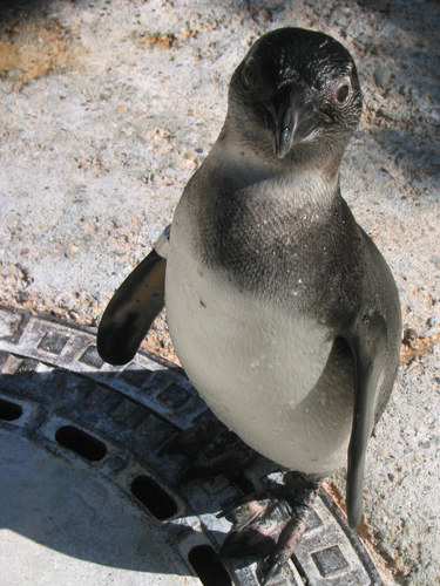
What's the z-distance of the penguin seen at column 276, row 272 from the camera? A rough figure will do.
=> about 41 in
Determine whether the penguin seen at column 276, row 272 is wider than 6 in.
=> yep
